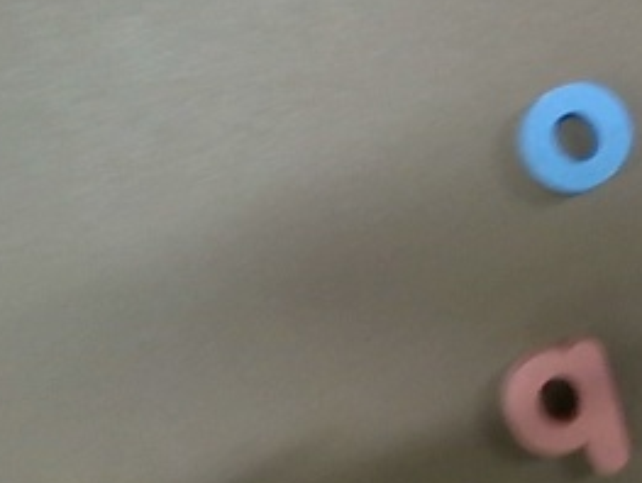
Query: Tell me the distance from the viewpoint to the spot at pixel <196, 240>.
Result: 8.7 inches, roughly.
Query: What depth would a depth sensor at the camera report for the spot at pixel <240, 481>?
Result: I'd say 8.9 inches.
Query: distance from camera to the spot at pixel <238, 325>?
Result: I'd say 8.8 inches.
